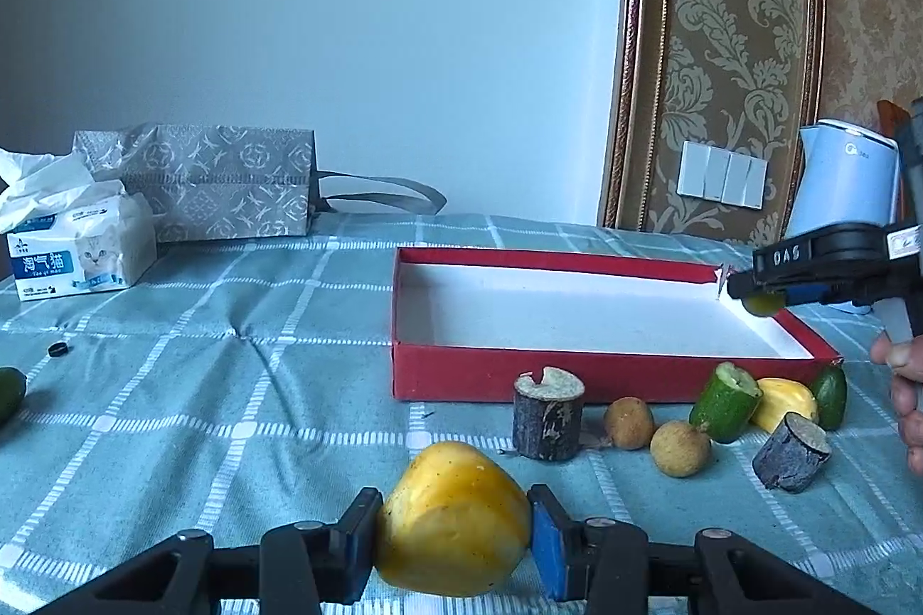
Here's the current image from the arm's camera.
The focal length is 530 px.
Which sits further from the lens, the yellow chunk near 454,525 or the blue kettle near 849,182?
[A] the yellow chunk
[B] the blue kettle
B
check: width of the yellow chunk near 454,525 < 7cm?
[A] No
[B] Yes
B
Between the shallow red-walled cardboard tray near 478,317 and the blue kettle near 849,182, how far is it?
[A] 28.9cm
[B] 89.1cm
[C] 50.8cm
C
